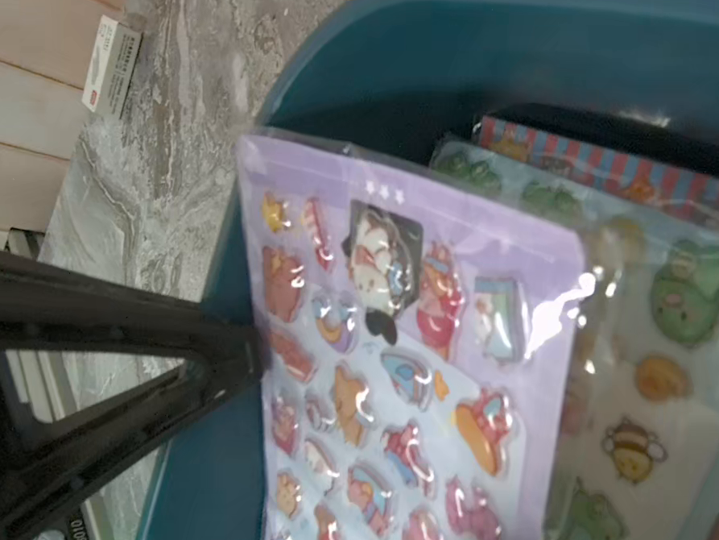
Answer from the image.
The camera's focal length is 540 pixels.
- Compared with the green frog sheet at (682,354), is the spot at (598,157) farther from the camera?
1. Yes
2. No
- 1.
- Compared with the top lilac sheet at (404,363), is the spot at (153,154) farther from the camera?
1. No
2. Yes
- 2.
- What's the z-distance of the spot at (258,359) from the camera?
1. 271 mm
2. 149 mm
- 2.
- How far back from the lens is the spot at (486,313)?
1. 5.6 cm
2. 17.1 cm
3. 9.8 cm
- 3.
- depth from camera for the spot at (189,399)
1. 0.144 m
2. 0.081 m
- 1.
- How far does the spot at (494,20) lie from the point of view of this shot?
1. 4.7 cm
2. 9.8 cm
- 2.
